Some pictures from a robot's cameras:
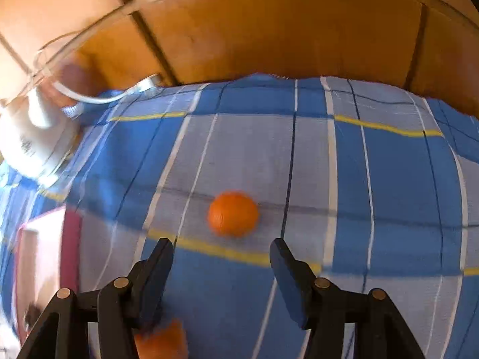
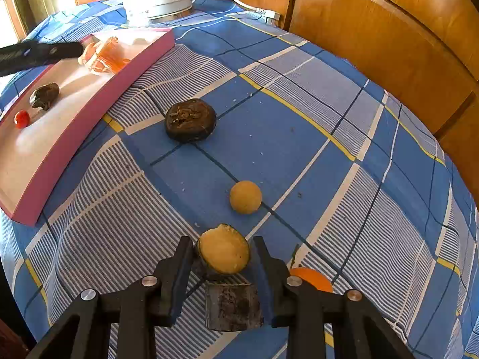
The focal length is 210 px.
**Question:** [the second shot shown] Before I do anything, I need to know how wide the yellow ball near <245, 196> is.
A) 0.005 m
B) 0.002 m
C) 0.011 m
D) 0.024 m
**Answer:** D)

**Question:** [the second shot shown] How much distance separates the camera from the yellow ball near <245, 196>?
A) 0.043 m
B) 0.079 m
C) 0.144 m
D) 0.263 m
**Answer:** C)

